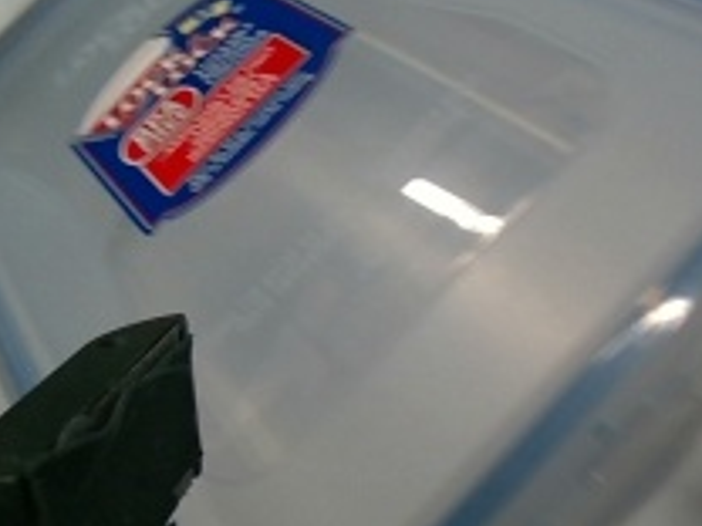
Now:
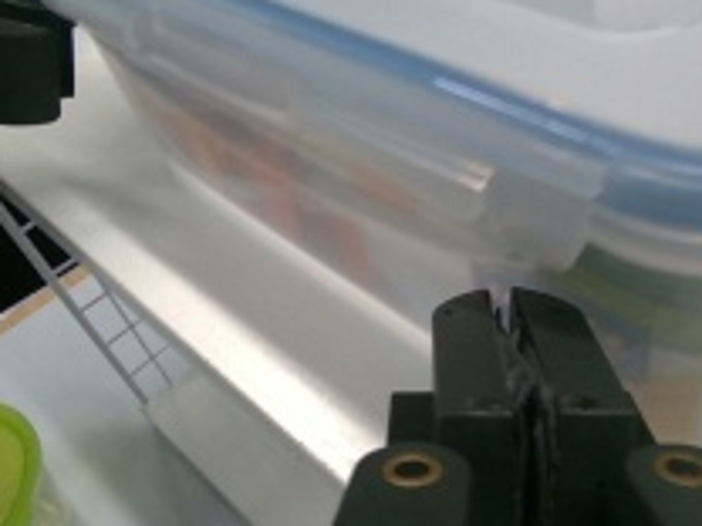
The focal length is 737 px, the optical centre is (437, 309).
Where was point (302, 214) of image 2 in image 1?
out of view
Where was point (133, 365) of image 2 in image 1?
out of view
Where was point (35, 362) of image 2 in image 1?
out of view
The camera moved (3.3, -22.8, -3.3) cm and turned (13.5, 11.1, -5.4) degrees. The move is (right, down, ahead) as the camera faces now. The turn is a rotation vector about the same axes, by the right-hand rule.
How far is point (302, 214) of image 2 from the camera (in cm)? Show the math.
Match in image 1: out of view, so can't triangulate
Estimated depth ~ 15.9 cm
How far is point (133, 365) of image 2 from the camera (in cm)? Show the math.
Match in image 1: out of view, so can't triangulate
Estimated depth ~ 44.0 cm
